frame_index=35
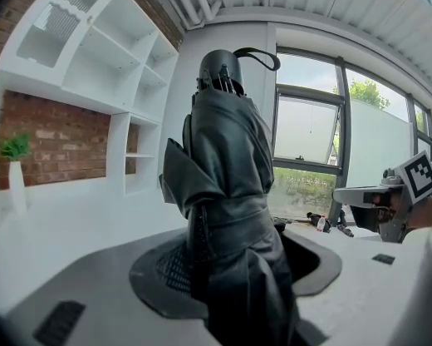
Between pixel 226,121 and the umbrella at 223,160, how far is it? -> Approx. 25 millimeters
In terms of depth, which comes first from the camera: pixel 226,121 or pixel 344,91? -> Pixel 226,121
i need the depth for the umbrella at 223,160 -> Approx. 73 millimeters
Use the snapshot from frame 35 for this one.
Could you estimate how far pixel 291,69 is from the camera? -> Approx. 1135 millimeters
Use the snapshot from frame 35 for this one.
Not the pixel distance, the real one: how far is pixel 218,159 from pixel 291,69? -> Approx. 1943 millimeters
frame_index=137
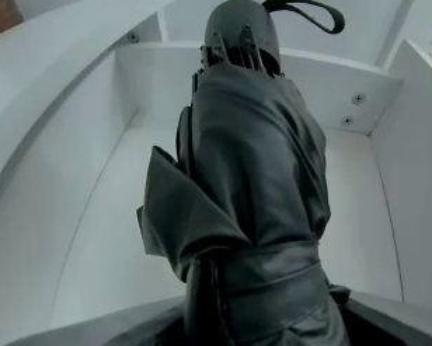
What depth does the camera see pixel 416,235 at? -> Approx. 114 millimeters
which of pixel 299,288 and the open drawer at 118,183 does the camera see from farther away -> The open drawer at 118,183
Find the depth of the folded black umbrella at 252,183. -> Approx. 83 millimeters
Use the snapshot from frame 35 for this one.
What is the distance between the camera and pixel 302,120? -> Approx. 1231 millimeters
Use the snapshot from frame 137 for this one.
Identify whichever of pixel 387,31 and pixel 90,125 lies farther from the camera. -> Pixel 387,31
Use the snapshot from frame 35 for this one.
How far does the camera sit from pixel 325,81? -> Approx. 1015 millimeters
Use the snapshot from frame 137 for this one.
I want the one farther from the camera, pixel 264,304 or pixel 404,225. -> Pixel 404,225
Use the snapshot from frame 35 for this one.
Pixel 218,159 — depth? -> Approx. 73 millimeters
